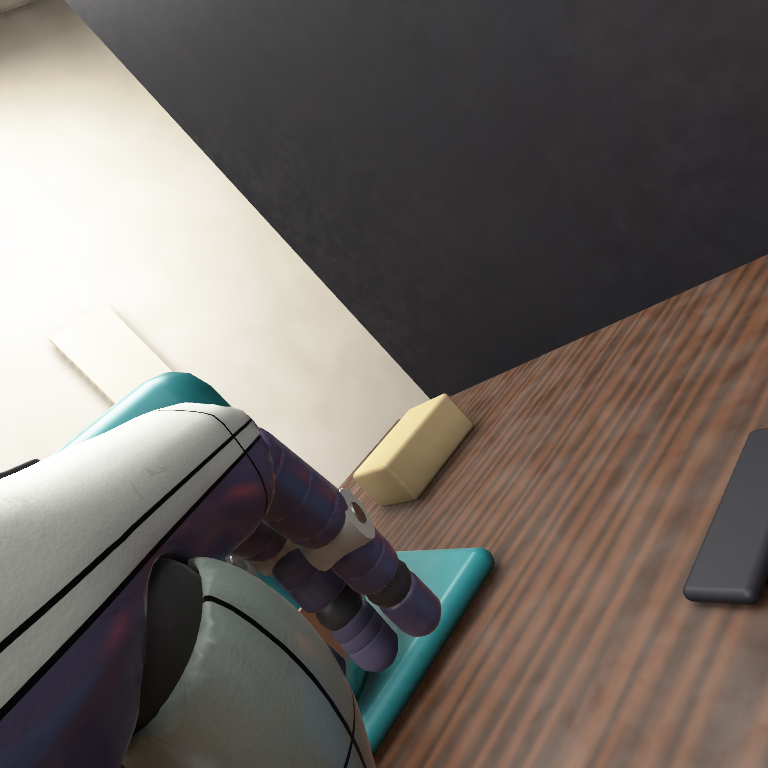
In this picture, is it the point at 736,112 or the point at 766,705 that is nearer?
the point at 766,705

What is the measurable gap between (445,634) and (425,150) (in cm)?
80.3

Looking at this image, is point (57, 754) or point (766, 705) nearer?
point (57, 754)

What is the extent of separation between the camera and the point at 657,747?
336mm

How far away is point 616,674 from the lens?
15.63 inches

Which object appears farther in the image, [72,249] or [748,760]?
[72,249]

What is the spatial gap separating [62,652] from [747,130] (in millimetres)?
893

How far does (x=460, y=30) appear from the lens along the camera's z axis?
87.4 cm

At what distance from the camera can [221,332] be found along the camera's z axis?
2479 millimetres

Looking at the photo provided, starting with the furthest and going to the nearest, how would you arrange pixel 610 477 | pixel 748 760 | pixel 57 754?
pixel 610 477
pixel 748 760
pixel 57 754

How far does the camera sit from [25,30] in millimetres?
2441

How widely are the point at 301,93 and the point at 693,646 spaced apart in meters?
1.10

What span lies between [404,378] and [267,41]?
6.033 feet

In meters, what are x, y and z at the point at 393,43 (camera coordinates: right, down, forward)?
(0.015, -0.535, 0.953)

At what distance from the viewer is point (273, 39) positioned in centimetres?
109.6

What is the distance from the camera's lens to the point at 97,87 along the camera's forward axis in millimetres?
2515

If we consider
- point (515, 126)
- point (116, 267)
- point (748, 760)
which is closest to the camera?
point (748, 760)

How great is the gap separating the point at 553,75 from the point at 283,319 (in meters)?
1.91

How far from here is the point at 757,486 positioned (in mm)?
420

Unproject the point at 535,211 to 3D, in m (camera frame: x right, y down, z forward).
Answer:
(0.249, -0.283, 0.997)

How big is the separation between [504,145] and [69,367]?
183.8 cm

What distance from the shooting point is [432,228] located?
1.16 metres

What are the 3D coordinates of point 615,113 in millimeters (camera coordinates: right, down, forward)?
(312, -365, 819)
